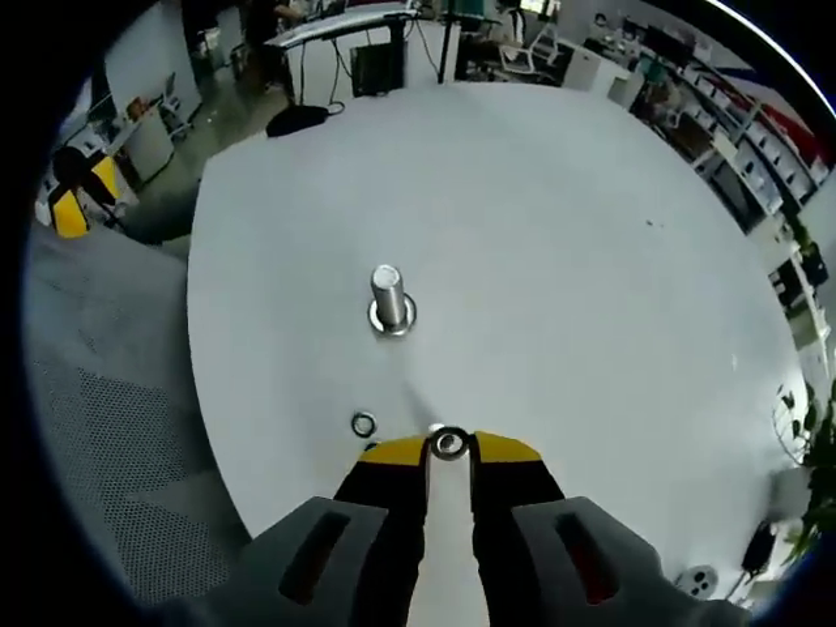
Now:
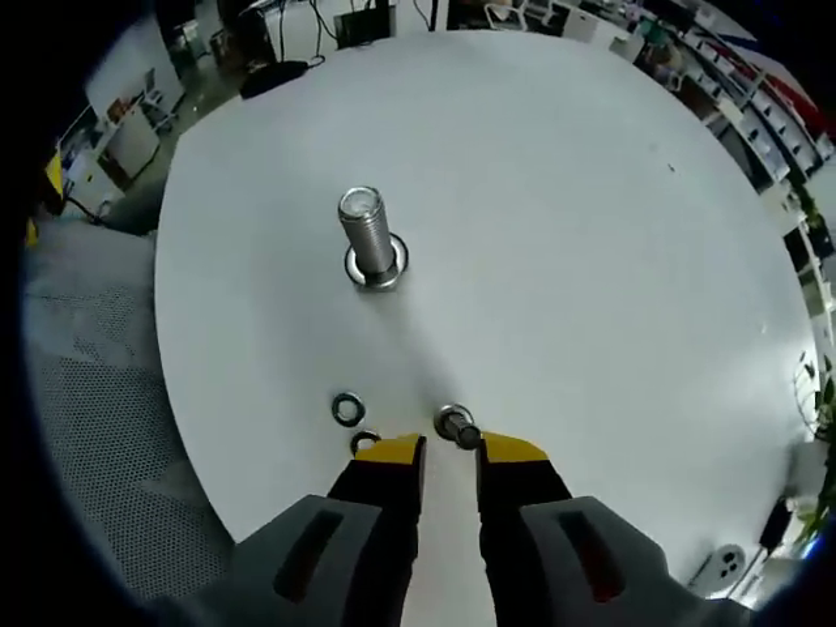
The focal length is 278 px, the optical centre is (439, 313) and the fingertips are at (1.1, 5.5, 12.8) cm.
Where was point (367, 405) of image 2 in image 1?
[379, 422]
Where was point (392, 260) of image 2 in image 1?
[404, 315]
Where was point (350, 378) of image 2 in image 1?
[367, 400]
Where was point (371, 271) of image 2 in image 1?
[389, 322]
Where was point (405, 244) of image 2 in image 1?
[414, 302]
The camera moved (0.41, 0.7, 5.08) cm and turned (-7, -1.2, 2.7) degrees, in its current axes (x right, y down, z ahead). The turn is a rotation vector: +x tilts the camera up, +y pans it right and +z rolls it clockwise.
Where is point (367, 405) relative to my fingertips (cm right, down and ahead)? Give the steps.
Same point in image 1: (379, 422)
Lens distortion: small
Corrected for the turn = (379, 422) rotated by (7, 1.2, -2.7) degrees = (391, 386)
Parallax in x = 391 - 367 = 24 px
Pixels from centre = 391 - 439 = -48 px
Depth = (focal length · move right - pixels from centre · move ahead) / parallax = (278 · 0.41 - (-48) · 5.08) / 24 = (113.98 - (-243.84)) / 24 = 357.82 / 24 = 14.9 cm
Right of the camera ≈ -4.1 cm
Down from the camera ≈ 5.3 cm
Offset = (right, down, depth) - fingertips = (-4.1, 5.3, 14.9) - (1.1, 5.5, 12.8) = (-5.2, -0.2, 2.1) cm
Is that point where the fingertips would close? no
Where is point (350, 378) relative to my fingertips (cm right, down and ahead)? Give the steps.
Same point in image 1: (367, 400)
Lens distortion: small
Corrected for the turn = (367, 400) rotated by (7, 1.2, -2.7) degrees = (379, 367)
Parallax in x = 379 - 350 = 29 px
Pixels from centre = 379 - 439 = -60 px
Depth = (focal length · move right - pixels from centre · move ahead) / parallax = (278 · 0.41 - (-60) · 5.08) / 29 = (113.98 - (-304.8)) / 29 = 418.78 / 29 = 14.4 cm
Right of the camera ≈ -4.9 cm
Down from the camera ≈ 3.6 cm
Offset = (right, down, depth) - fingertips = (-4.9, 3.6, 14.4) - (1.1, 5.5, 12.8) = (-6.0, -1.9, 1.6) cm
Is that point where the fingertips would close? no
